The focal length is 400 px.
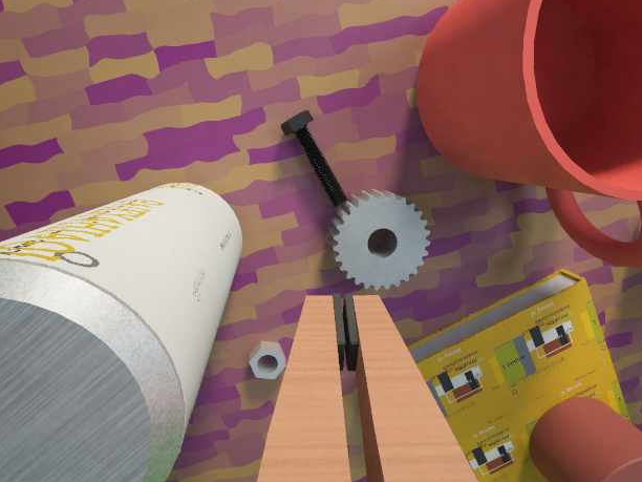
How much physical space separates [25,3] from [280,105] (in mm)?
109

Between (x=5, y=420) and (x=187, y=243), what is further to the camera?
(x=187, y=243)

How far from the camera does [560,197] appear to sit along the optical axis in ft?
0.593

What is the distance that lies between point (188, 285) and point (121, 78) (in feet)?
0.421

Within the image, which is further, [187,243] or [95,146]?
[95,146]

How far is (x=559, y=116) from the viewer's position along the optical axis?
0.631 ft

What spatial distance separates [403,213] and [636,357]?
0.577ft

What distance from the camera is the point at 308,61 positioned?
178mm

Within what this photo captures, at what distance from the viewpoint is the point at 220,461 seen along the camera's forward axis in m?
0.220

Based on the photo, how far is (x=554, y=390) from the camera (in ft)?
0.697

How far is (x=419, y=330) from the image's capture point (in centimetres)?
21.5

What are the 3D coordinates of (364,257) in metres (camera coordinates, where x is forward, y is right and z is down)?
(0.182, 0.020, 0.008)

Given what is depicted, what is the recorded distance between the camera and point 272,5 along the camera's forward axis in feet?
0.562

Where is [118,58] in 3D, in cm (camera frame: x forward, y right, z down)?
(16.9, -8.6, -7.7)

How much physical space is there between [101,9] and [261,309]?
0.148m

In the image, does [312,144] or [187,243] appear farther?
[312,144]

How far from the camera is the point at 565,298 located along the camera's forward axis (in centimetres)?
20.0

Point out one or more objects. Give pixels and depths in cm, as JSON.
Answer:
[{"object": "mug", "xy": [574, 93], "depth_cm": 19.1}, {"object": "book", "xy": [517, 374], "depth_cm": 20.8}, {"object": "nut", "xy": [268, 369], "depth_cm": 20.5}, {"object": "bolt", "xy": [315, 156], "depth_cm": 17.9}, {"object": "gear", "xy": [393, 247], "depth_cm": 18.5}, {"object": "cylinder", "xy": [591, 448], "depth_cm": 18.6}]
